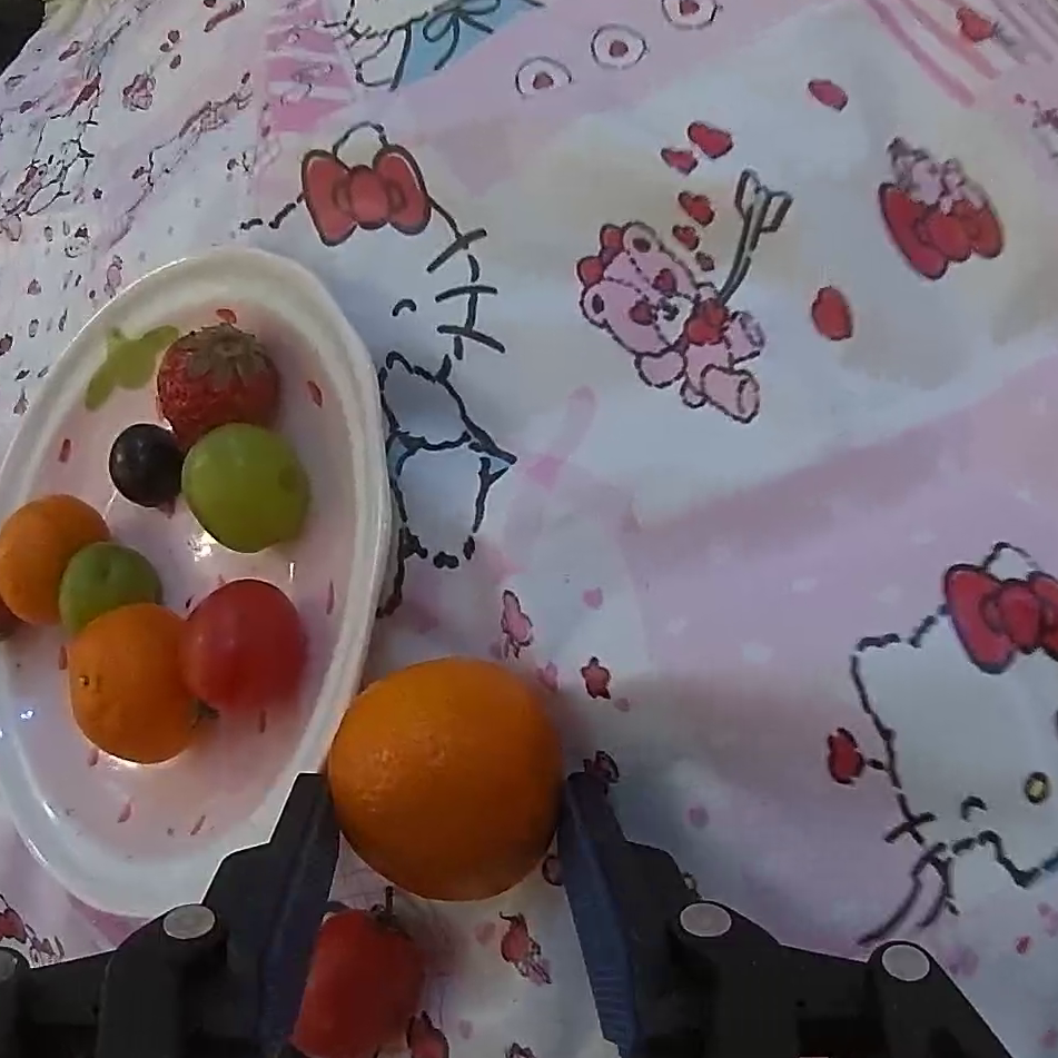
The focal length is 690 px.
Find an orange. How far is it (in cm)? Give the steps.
Position in the image: (444, 777)
Edges: (327, 779), (563, 779)
Span in the image = 563 − 327 = 236 px
True span ≈ 4.0 cm
Distance = focal length × true span ÷ span in the image = 690 × 4.0 ÷ 236 = 11.7 cm
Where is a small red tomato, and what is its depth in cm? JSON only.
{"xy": [359, 981], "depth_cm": 12.7}
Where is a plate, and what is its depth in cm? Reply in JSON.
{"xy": [353, 413], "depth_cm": 14.7}
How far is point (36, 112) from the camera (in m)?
0.363
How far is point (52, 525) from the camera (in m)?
0.193
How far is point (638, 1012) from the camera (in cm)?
6.7
